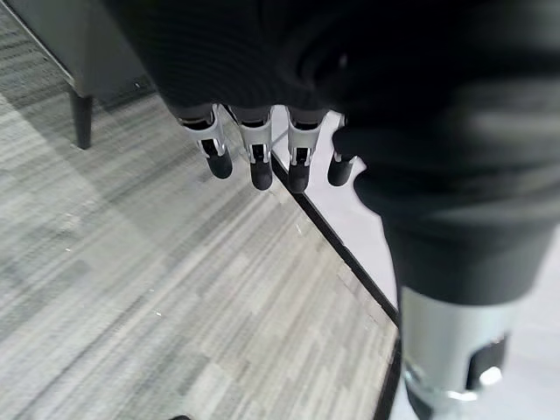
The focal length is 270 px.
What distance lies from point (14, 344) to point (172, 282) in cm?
25.5

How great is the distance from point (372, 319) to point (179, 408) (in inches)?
27.26

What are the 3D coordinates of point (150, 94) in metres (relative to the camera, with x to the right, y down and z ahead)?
(-0.331, -0.325, 0.677)

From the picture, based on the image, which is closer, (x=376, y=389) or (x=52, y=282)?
(x=52, y=282)

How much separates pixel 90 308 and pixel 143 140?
0.372m

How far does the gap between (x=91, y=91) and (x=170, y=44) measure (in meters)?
0.414

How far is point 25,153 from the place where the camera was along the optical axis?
50.2 centimetres

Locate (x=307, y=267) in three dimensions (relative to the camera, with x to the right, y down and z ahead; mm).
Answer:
(67, 126, 866)

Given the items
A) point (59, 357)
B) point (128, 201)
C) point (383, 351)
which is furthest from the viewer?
point (383, 351)

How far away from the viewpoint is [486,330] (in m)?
0.063

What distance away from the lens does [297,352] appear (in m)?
0.757

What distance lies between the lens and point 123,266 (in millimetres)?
550

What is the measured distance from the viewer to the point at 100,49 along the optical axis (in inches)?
12.13

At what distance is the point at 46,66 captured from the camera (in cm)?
55.4

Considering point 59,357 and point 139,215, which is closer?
point 59,357

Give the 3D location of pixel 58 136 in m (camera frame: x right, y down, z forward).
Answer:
(-0.442, -0.176, 0.539)

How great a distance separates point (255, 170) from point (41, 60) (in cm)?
66.9

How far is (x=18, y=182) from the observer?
48.5 centimetres

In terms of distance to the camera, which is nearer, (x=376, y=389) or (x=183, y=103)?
(x=183, y=103)

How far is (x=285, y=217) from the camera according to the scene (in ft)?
2.830

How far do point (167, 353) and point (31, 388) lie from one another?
0.205 metres

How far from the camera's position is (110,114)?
0.608 metres

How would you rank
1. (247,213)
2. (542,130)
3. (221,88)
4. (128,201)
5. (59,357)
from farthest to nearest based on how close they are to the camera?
1. (247,213)
2. (128,201)
3. (59,357)
4. (221,88)
5. (542,130)
